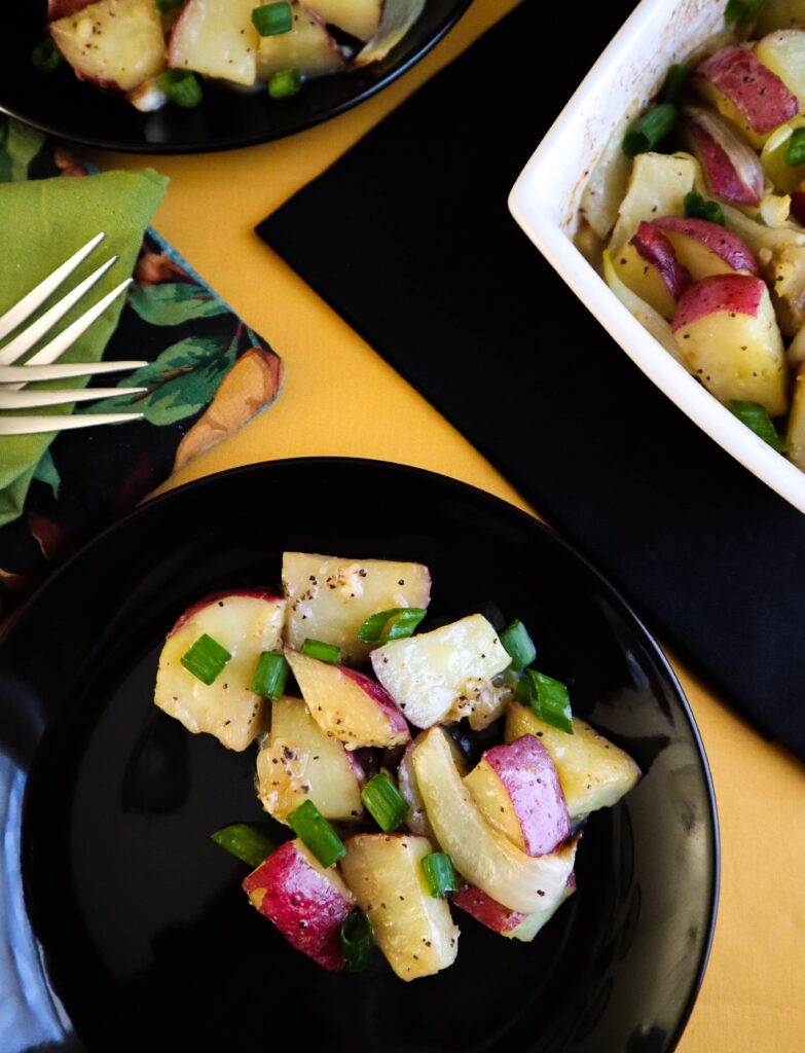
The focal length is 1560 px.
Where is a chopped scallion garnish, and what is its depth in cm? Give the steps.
Position in the image: (244, 842)
Edge pixels: (215, 832), (270, 852)
Apparent size = sqrt((270 - 215)^2 + (852 - 832)^2) = 59 px
Actual size: about 1.8 cm
Depth = focal length * actual size / apparent size = 1560 * 1.8 / 59 = 47.6 cm
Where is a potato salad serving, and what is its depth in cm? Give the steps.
Position in the image: (391, 762)
Edge pixels: (206, 598), (554, 910)
Apparent size = sqrt((554 - 206)^2 + (910 - 598)^2) = 467 px
Actual size: about 13.7 cm
Depth = focal length * actual size / apparent size = 1560 * 13.7 / 467 = 45.8 cm
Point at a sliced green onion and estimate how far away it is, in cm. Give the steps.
Position in the image: (391, 624)
Edge pixels: (358, 637), (424, 612)
Apparent size = sqrt((424 - 358)^2 + (637 - 612)^2) = 71 px
Actual size: about 2.1 cm
Depth = focal length * actual size / apparent size = 1560 * 2.1 / 71 = 46.1 cm
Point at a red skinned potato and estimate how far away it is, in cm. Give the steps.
Position in the image: (233, 684)
Edge pixels: (197, 732), (244, 590)
Apparent size = sqrt((244 - 197)^2 + (732 - 590)^2) = 150 px
Actual size: about 4.4 cm
Depth = focal length * actual size / apparent size = 1560 * 4.4 / 150 = 45.8 cm
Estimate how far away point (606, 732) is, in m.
0.471
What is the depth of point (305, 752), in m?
0.458
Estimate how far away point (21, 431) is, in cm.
47.8
